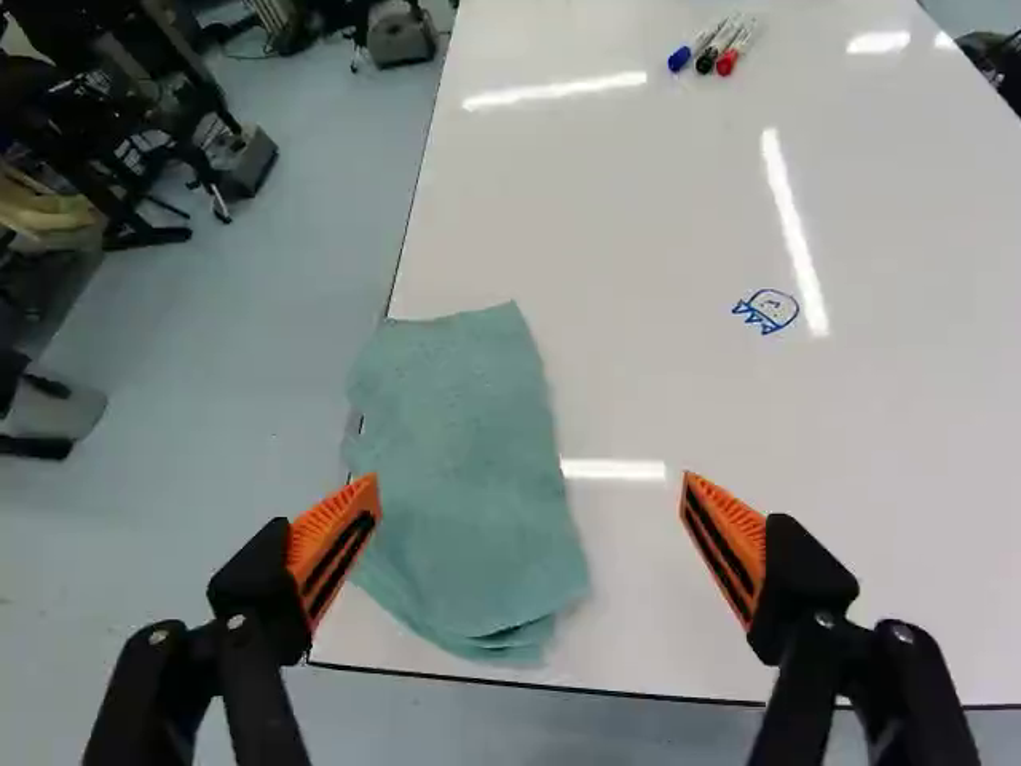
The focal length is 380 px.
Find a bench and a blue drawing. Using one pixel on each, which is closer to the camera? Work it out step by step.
Bench: at (638, 190), depth ≈ 37.3 cm
Blue drawing: at (766, 311), depth ≈ 29.4 cm
Comparison: 29.4 < 37.3
Closer: blue drawing
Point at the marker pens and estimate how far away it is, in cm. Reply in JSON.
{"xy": [715, 47], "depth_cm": 42.6}
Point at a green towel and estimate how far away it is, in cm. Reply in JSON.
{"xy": [461, 479], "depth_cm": 24.9}
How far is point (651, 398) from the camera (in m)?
0.28
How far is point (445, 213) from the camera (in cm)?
41.3
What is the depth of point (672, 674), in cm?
21.2
